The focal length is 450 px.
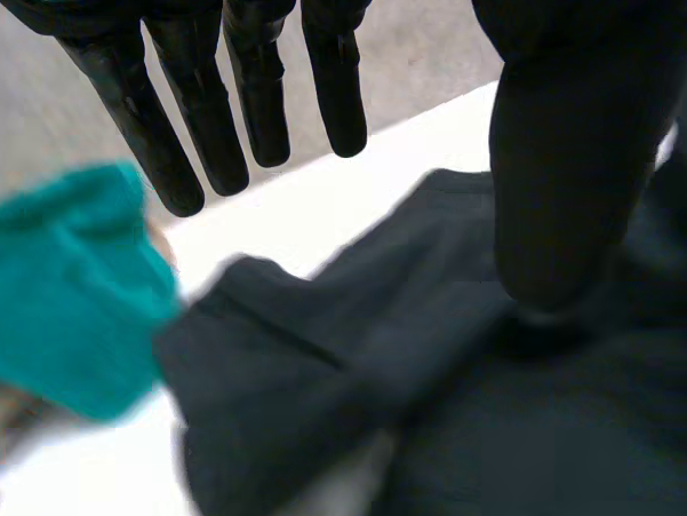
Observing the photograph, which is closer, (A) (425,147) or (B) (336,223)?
(B) (336,223)

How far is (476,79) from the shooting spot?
99.9 centimetres

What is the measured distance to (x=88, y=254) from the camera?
43.5 centimetres

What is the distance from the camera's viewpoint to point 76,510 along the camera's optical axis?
270 mm

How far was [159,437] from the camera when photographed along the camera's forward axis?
1.026 ft

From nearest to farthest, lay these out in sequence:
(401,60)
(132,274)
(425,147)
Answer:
(132,274)
(425,147)
(401,60)

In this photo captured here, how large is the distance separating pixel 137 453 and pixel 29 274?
0.186m

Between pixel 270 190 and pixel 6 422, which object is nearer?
pixel 6 422

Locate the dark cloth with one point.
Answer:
[426, 422]

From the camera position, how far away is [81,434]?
1.083 feet

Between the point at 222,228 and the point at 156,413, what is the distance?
36.9cm

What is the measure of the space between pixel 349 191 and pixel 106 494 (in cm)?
46.0

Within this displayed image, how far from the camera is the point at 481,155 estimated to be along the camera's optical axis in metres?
0.609

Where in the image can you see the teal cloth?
[62, 287]

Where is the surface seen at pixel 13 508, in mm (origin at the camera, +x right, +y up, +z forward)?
(-215, -163, 283)

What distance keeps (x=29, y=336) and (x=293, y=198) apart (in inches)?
16.23

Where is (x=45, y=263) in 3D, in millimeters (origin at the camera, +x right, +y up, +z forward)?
(-263, -5, 388)

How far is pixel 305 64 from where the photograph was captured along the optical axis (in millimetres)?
804

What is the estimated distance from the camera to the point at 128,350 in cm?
35.9
